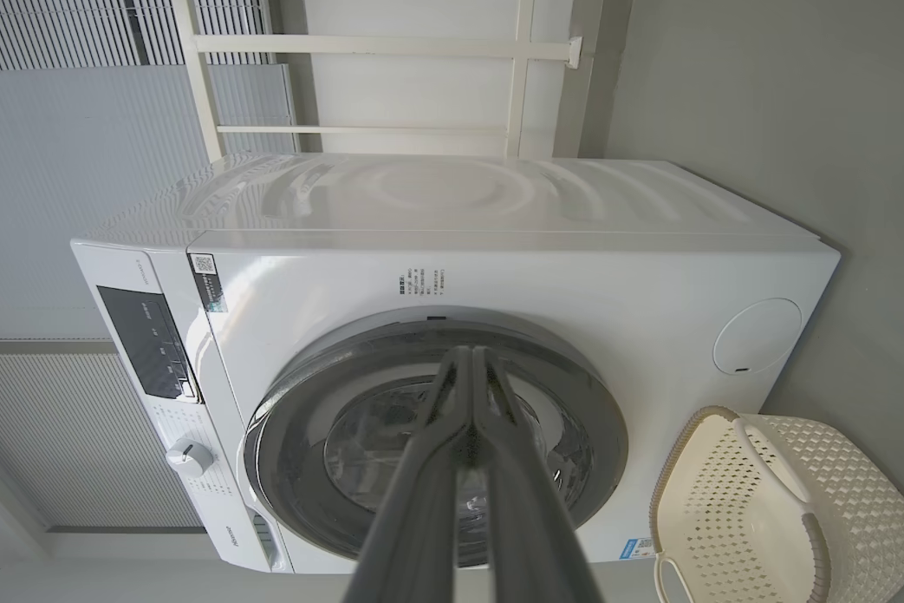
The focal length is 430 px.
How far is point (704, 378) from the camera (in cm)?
50.1
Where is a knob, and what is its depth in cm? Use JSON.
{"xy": [187, 456], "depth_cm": 51.3}
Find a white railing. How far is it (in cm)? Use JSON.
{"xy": [523, 50], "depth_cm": 100.5}
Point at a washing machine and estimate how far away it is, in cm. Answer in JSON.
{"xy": [295, 278], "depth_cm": 40.9}
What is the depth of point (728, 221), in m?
0.478
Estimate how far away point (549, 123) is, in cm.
114.6
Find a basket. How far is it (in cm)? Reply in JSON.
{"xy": [773, 539], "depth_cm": 55.7}
